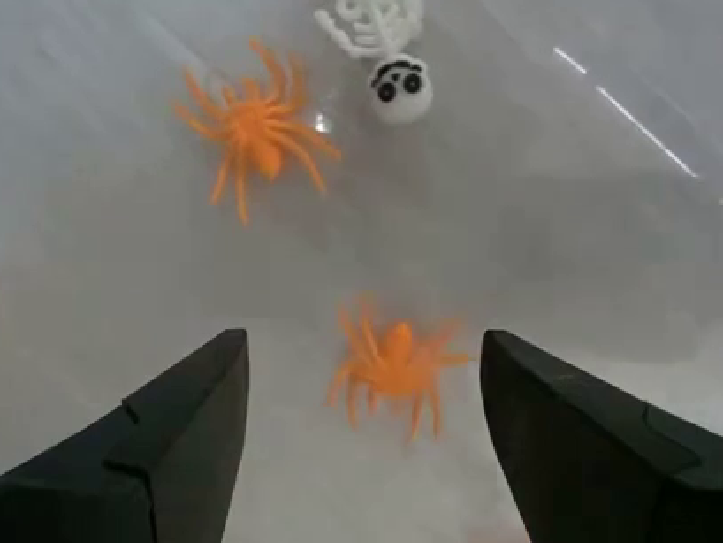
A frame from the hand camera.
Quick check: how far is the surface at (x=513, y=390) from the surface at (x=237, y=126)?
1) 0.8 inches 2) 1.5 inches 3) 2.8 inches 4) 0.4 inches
3
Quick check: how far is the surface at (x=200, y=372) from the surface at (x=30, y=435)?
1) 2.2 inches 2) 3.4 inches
2
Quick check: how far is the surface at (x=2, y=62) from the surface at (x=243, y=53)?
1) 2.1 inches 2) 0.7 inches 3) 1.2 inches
1
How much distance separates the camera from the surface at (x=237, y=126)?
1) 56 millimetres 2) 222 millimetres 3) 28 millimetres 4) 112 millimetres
4
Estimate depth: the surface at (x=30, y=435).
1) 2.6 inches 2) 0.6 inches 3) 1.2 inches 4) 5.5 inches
4
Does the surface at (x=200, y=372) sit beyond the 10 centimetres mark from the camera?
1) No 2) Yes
1
